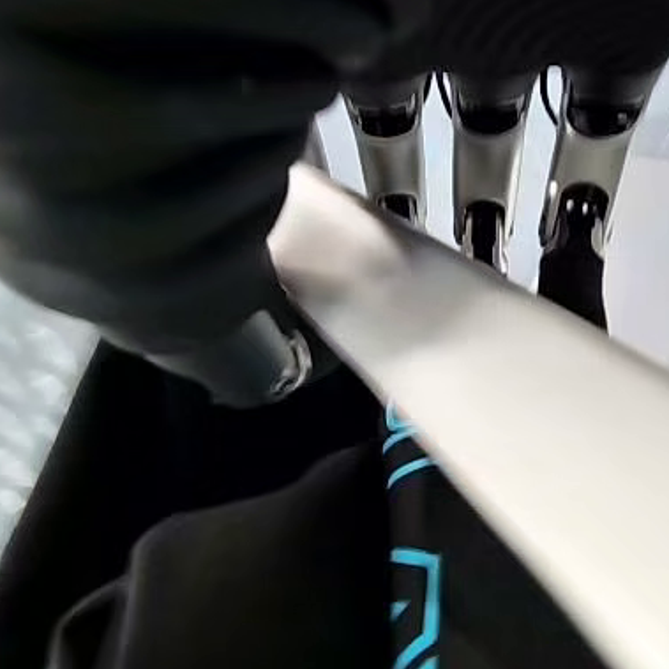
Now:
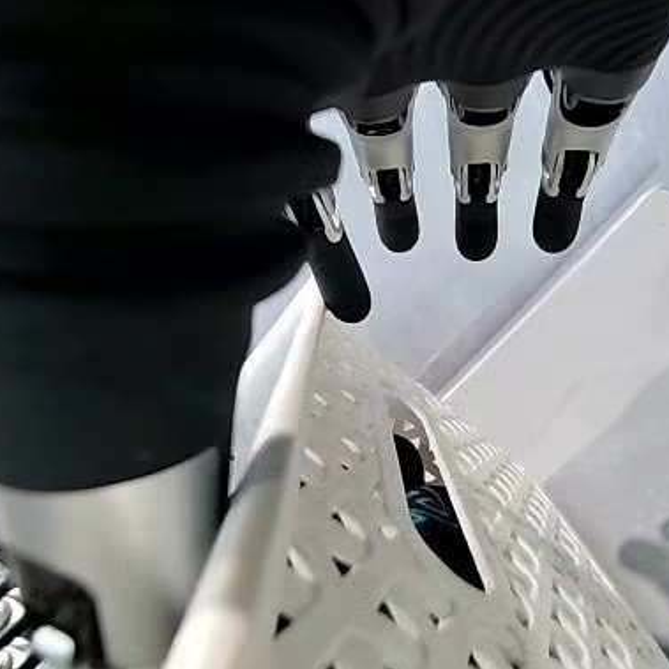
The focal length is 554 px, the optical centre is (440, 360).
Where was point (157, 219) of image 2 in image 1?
on the gripper
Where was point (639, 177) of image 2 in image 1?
hidden
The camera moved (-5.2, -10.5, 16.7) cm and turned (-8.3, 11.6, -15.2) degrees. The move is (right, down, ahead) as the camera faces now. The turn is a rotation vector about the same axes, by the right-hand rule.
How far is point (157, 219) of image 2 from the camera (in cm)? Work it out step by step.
Match in image 1: it moves with the camera, so can't triangulate
Depth ≈ 5.0 cm
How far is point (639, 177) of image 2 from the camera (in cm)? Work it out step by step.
Match in image 1: hidden, so can't triangulate
Depth ≈ 47.8 cm
